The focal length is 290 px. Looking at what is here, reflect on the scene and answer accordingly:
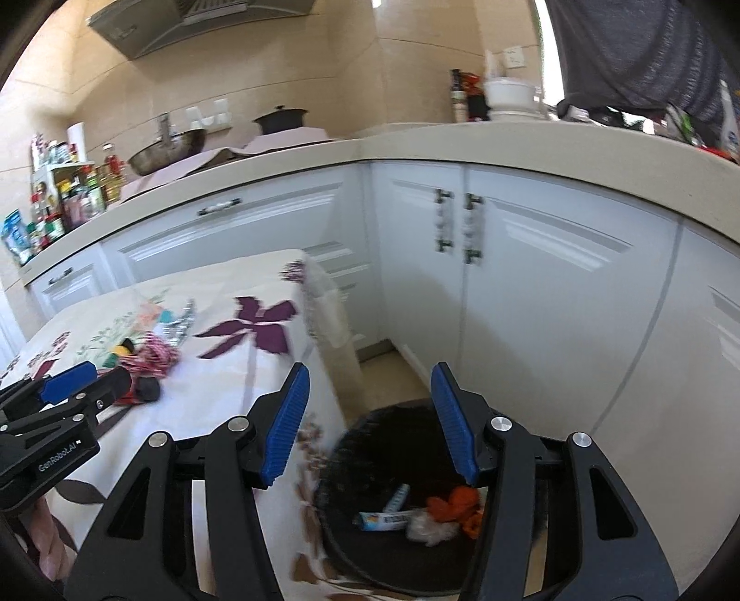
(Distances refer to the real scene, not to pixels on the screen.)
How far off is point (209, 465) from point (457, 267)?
0.518 metres

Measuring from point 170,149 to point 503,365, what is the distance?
1050 millimetres

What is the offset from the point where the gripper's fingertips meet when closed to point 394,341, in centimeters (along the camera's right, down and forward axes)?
(8.1, 11.7, 87.2)

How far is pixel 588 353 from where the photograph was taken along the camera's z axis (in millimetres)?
284

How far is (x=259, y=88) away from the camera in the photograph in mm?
924

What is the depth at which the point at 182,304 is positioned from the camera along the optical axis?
0.334 meters

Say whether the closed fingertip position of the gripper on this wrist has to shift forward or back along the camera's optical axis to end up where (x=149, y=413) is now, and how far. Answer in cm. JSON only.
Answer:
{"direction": "forward", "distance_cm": 3.7}

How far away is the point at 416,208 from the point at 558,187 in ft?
1.167

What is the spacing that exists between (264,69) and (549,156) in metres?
1.260

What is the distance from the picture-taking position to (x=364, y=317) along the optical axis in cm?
96.8

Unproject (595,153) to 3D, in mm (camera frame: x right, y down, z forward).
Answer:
(213, -138, 182)

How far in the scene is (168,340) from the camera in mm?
244

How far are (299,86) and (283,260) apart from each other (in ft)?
3.504

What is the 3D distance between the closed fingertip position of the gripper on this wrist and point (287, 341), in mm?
149

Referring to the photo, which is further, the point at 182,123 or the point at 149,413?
the point at 182,123

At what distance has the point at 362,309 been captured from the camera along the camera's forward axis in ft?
3.124

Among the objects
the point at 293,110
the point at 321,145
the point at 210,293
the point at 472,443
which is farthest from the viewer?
the point at 293,110

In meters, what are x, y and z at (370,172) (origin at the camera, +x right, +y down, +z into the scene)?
(-0.001, -0.353, 0.749)

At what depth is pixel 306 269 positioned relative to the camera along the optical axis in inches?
17.58

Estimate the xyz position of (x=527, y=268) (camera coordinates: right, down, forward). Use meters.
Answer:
(0.221, -0.042, 0.361)

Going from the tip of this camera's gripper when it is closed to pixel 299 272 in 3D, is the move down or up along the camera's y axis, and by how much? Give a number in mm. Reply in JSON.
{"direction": "up", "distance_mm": 73}

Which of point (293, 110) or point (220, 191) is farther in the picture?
point (293, 110)

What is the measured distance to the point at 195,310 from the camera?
1.024 ft

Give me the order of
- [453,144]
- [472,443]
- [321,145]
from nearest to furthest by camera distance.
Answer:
[472,443] → [453,144] → [321,145]

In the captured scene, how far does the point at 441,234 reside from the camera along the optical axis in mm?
493

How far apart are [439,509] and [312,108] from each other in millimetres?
1411
